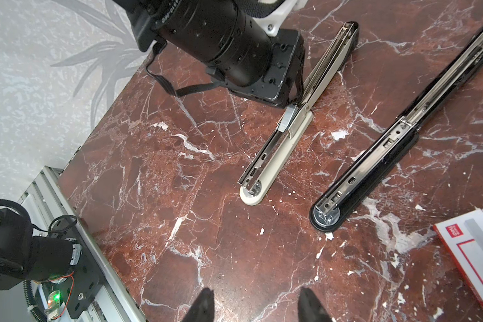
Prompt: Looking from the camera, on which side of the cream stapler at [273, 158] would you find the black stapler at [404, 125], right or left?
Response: right

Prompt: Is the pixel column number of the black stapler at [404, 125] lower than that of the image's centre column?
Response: no

